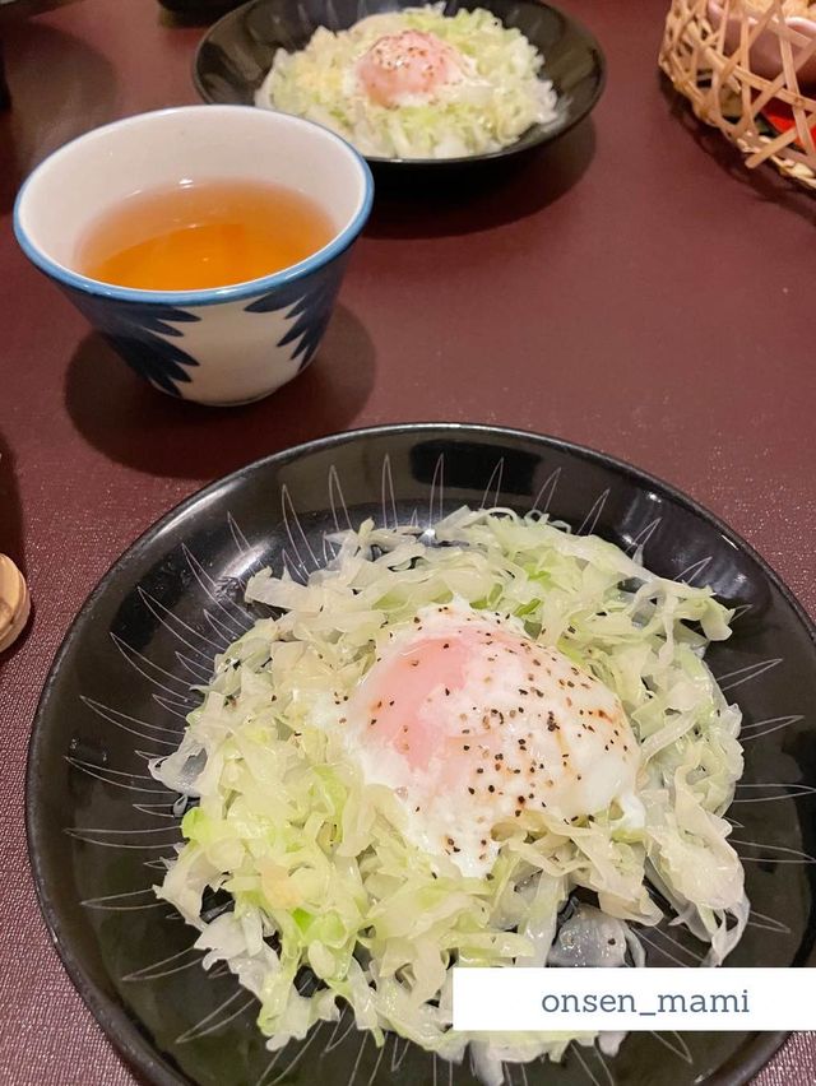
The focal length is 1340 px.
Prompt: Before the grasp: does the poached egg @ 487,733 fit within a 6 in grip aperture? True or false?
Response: True.

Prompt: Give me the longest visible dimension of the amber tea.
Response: 2.8 in.

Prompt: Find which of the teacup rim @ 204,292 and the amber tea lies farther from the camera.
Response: The amber tea.

